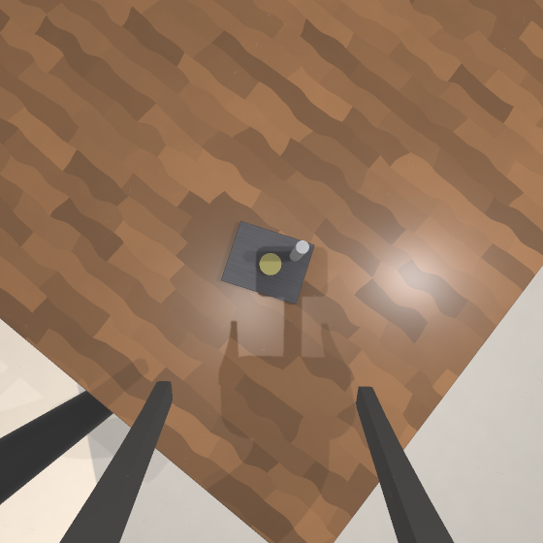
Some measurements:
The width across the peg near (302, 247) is 1 cm.
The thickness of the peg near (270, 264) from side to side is 2 cm.
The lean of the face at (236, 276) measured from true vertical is 90°.
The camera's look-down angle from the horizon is 87°.
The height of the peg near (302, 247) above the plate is 7 cm.
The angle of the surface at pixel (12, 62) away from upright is 90°.
